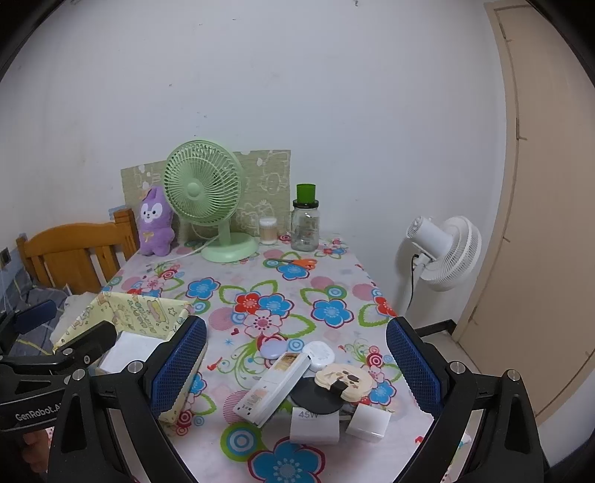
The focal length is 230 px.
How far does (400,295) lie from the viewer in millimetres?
992

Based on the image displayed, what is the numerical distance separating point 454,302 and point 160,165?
1.58 m

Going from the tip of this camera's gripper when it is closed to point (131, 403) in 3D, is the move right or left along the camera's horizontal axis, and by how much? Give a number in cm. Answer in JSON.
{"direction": "left", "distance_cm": 5.4}

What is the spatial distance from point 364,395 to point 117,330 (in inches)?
16.82

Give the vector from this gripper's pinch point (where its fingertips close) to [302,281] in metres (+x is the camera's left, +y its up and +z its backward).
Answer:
(-0.016, -0.026, -0.394)

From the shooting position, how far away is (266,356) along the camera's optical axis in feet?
1.07

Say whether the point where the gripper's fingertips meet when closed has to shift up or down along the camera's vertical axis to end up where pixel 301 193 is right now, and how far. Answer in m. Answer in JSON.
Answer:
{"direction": "up", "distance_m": 0.201}

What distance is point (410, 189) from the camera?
76.3 cm

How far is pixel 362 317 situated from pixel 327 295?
0.301ft

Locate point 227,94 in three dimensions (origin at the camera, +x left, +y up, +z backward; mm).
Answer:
(207, 486, -550)

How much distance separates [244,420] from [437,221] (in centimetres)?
97.3

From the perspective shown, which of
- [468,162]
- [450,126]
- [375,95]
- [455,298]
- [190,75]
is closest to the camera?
[190,75]

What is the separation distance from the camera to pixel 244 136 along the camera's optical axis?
2.046 feet

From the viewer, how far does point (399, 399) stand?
0.25 metres

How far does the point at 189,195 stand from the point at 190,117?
1.029 ft

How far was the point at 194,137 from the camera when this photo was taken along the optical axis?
597 millimetres

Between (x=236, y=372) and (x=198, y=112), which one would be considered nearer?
(x=236, y=372)

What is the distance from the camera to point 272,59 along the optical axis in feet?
1.67

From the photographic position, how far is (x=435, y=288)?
2.256 feet

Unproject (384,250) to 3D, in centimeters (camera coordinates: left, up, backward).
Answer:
(-35.5, 1.8, -86.6)

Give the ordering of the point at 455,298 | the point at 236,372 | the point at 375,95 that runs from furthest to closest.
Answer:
the point at 455,298
the point at 375,95
the point at 236,372

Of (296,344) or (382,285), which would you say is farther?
(382,285)

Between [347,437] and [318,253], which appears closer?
[347,437]

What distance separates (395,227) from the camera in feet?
2.72

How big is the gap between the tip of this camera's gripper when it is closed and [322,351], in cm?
22.1

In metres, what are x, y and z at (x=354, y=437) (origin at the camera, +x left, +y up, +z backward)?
(-0.072, -0.223, -0.207)

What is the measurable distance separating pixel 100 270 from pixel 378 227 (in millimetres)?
1162
